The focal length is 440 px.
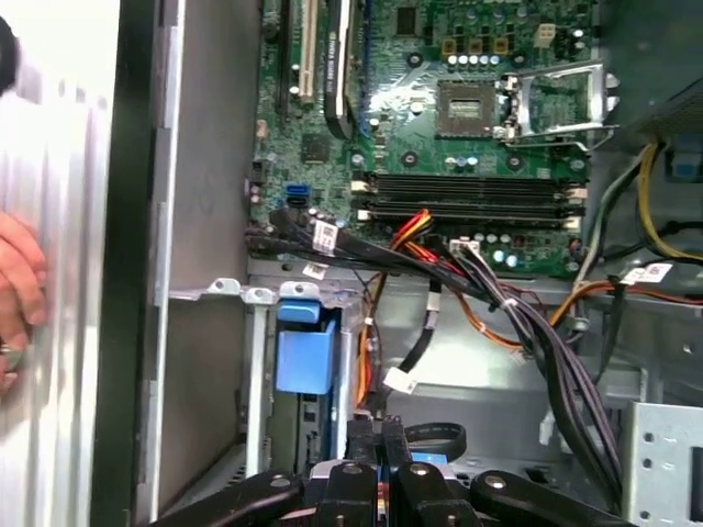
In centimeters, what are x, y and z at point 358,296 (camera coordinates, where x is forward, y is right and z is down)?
(26.9, 0.6, 1.8)

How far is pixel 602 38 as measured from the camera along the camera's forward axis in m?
0.305

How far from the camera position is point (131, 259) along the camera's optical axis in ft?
0.589

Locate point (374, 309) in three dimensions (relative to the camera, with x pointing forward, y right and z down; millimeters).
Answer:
(279, 16, 26)

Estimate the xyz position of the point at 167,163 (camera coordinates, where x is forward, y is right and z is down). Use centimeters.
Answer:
(18.4, -7.7, -4.5)

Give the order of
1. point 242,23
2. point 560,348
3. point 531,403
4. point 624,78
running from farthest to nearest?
1. point 531,403
2. point 242,23
3. point 624,78
4. point 560,348

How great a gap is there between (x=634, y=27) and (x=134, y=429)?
350 millimetres

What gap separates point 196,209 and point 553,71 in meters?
0.252

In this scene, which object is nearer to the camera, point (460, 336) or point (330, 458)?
point (330, 458)

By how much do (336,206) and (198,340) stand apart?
0.137 m

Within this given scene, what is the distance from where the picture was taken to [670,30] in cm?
22.7

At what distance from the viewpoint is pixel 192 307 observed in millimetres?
257

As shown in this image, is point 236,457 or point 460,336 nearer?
point 236,457

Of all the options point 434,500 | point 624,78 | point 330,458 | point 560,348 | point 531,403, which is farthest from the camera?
point 531,403

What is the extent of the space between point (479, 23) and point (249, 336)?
293 millimetres

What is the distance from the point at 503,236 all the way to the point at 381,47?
0.548ft

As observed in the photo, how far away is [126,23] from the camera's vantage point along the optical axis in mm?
180

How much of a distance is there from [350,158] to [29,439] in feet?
1.211

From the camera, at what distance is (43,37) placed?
1.243 ft

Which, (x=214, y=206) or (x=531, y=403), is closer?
(x=214, y=206)

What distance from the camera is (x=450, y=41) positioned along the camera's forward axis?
0.311 metres

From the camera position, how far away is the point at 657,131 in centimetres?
26.8

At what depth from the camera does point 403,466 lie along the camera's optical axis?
113 mm
